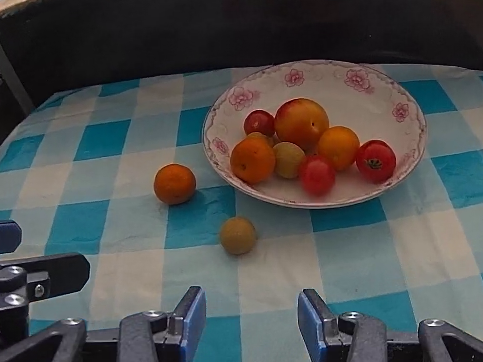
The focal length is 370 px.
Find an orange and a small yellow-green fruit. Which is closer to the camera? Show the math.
Orange: at (174, 184), depth ≈ 28.3 cm
Small yellow-green fruit: at (237, 235), depth ≈ 25.4 cm
Depths: 25.4 < 28.3
Answer: small yellow-green fruit
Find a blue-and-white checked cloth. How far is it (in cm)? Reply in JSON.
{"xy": [472, 212], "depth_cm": 25.0}
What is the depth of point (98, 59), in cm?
40.4
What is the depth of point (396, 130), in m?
0.29
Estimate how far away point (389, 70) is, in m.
0.37
